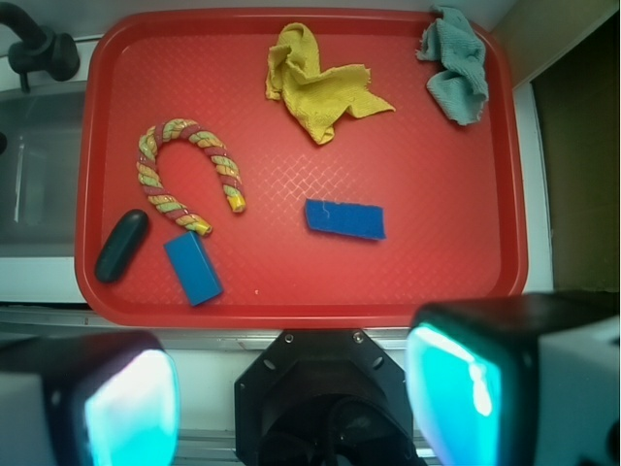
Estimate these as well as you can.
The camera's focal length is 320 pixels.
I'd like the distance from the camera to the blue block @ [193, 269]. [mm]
275
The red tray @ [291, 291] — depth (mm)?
288
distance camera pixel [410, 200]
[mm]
298
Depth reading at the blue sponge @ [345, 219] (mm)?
280
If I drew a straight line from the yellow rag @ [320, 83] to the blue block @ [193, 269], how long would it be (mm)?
200
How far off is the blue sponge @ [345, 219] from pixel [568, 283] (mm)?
227
